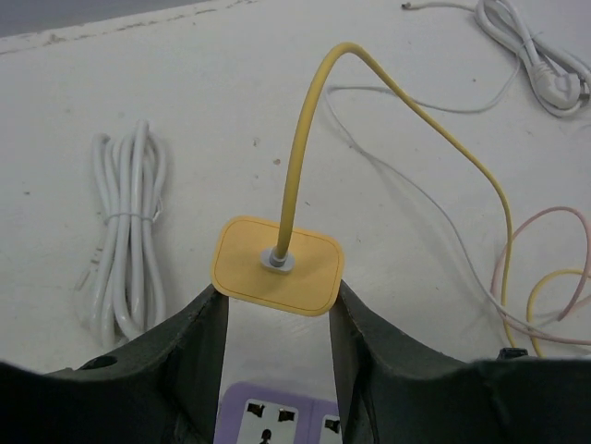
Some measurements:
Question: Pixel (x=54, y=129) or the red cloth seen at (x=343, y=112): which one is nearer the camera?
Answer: The camera can't see the red cloth from here.

Question: Could you estimate how far pixel (x=421, y=167) is from the camera?
Answer: about 34.1 cm

